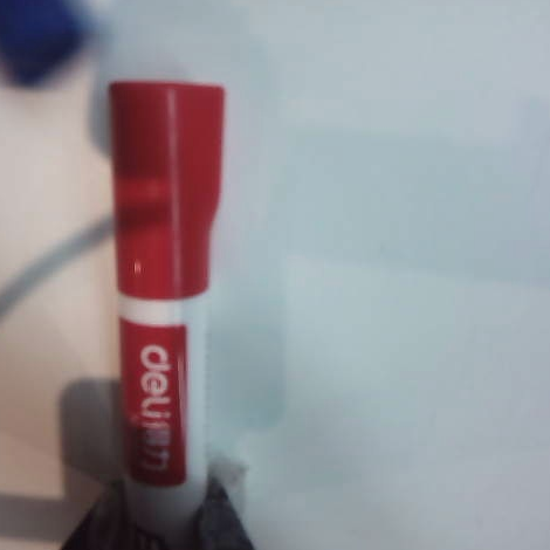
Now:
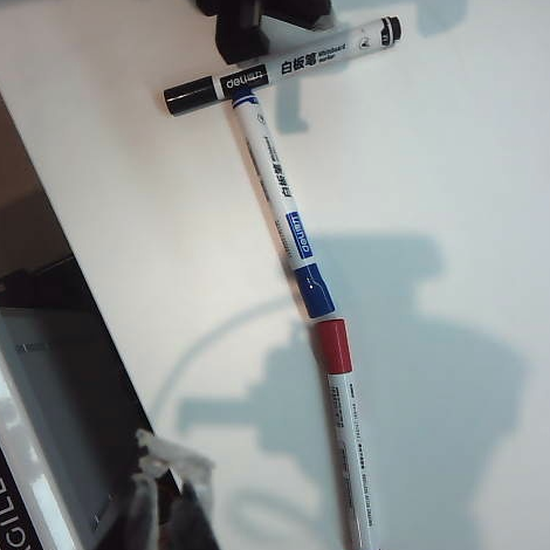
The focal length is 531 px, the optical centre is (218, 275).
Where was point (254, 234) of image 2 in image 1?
out of view
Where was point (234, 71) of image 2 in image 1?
out of view
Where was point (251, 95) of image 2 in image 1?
out of view
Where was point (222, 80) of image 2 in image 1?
out of view
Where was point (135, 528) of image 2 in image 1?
on the gripper
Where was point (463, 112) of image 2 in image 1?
out of view
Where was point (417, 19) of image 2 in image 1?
out of view
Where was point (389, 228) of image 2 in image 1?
out of view
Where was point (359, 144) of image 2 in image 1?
out of view
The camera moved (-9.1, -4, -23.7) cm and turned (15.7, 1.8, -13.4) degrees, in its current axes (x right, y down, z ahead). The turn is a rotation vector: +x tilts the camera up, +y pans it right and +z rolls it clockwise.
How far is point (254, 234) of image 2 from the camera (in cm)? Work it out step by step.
Match in image 1: out of view, so can't triangulate
Depth by eye ≈ 33.6 cm
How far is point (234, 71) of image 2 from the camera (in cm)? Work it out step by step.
Match in image 1: out of view, so can't triangulate
Depth by eye ≈ 32.4 cm
